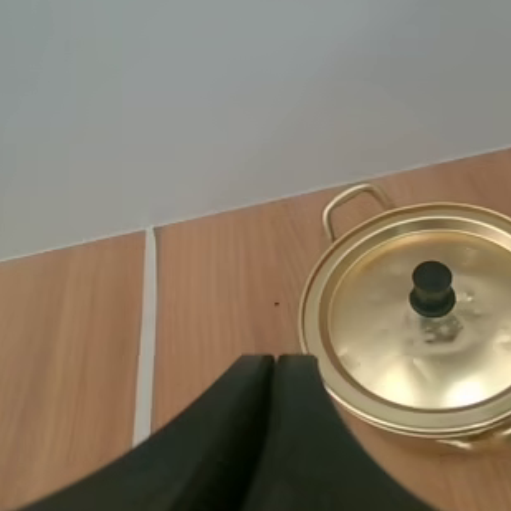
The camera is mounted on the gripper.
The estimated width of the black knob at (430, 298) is 1 in.
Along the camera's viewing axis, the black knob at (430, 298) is 15 in out.
